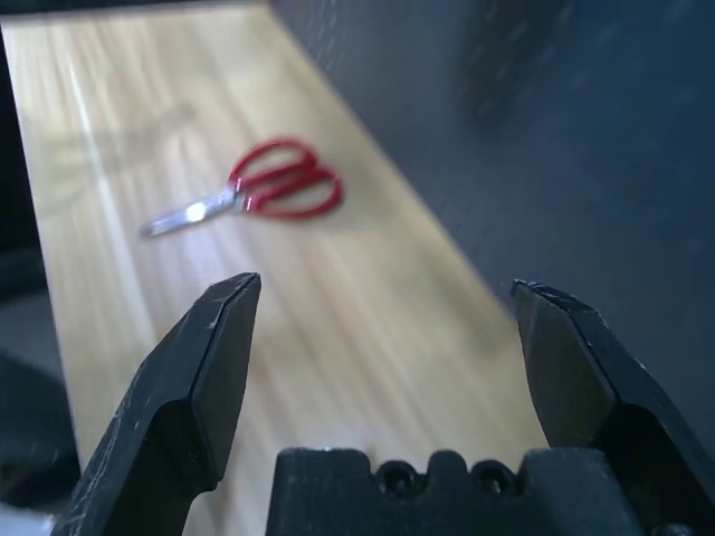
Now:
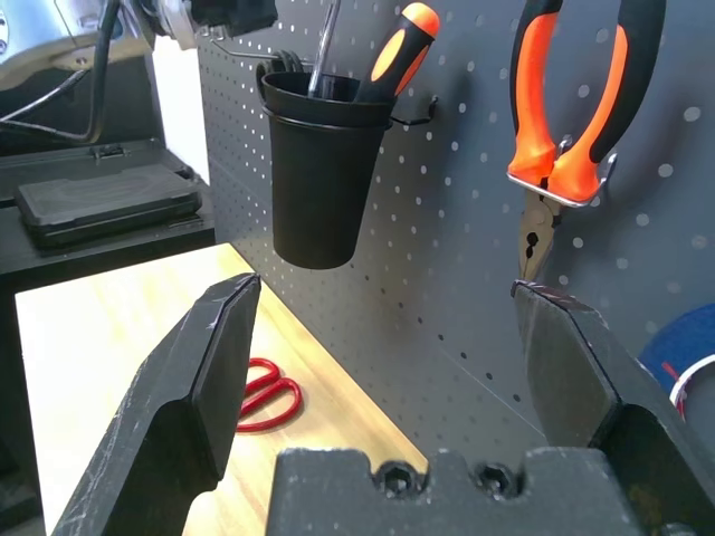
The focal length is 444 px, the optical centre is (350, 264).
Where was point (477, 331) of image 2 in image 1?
[618, 105]
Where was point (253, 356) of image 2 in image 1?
[285, 138]
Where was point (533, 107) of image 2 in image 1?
out of view
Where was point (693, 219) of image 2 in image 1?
out of view
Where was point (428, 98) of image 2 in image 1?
out of view
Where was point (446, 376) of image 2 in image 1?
[540, 175]
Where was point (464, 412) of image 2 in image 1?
[553, 223]
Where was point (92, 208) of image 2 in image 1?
out of view
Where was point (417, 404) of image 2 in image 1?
[485, 211]
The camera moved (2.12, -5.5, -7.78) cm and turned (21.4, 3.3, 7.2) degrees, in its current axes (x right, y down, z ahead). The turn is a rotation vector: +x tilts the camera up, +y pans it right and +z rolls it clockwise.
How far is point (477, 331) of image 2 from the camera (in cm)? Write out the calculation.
In image 1: (618, 105)
Lens distortion: small
Without the rotation = (618, 105) rotated by (-21.4, -3.3, -7.2) degrees = (558, 252)
Disparity in x = 558 - 477 = 81 px
Pixels from centre = 558 - 350 = 208 px
Depth = (focal length * move right - pixels from centre * move ahead) / disparity = (444 * 2.12 - 208 * (-7.78)) / 81 = (941.28 - (-1618.24)) / 81 = 2559.52 / 81 = 31.6 cm
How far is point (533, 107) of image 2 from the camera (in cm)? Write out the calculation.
In image 1: out of view, so can't triangulate
Depth by eye ≈ 20.1 cm
